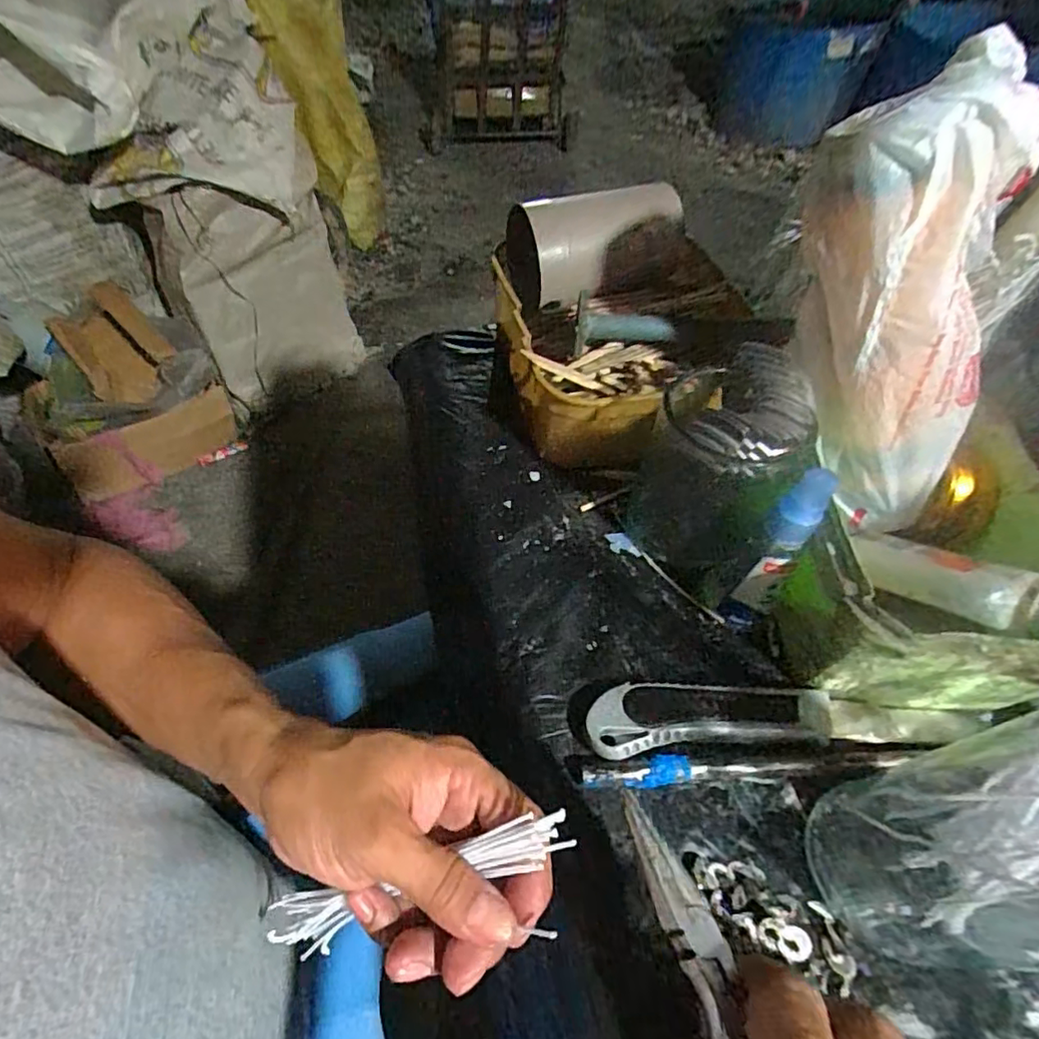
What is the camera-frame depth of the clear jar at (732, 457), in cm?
33.2
